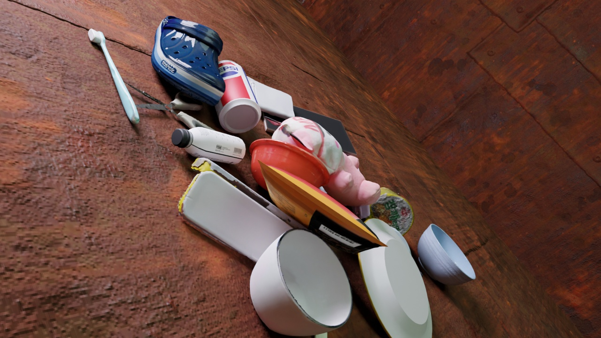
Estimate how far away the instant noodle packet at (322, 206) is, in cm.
55.1
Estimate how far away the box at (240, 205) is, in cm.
54.7
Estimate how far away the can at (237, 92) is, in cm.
74.1
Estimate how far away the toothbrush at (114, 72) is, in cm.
56.0
